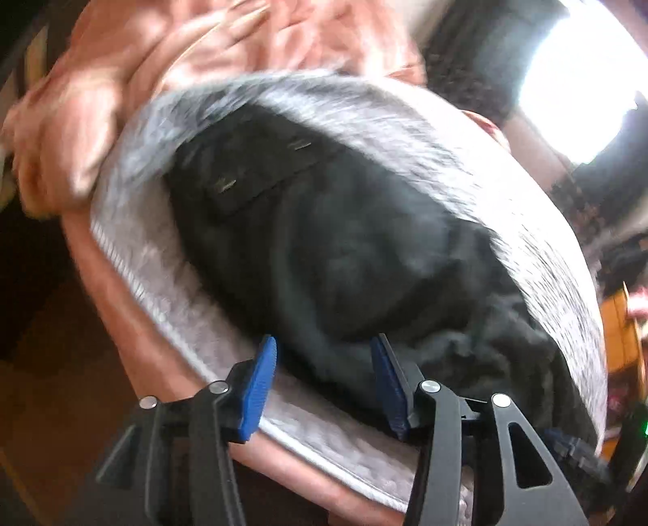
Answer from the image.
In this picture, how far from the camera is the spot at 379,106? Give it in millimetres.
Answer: Estimated at 444 millimetres.
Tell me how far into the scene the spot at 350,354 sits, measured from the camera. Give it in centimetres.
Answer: The camera is 15.2 centimetres from the spot at 350,354.
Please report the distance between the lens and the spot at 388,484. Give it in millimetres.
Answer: The camera is 131 millimetres from the spot at 388,484.
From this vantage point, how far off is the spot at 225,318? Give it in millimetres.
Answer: 157 millimetres, roughly.
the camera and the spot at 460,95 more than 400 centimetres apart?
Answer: Nope.
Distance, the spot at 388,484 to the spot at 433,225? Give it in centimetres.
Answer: Somewhere around 21.9 centimetres.
